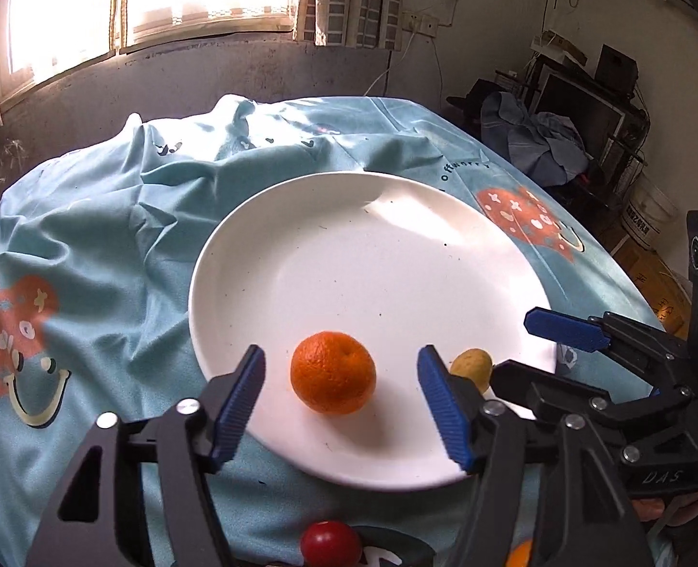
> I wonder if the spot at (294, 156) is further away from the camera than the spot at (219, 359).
yes
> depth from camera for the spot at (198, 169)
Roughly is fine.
24 centimetres
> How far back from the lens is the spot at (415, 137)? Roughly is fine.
35 centimetres
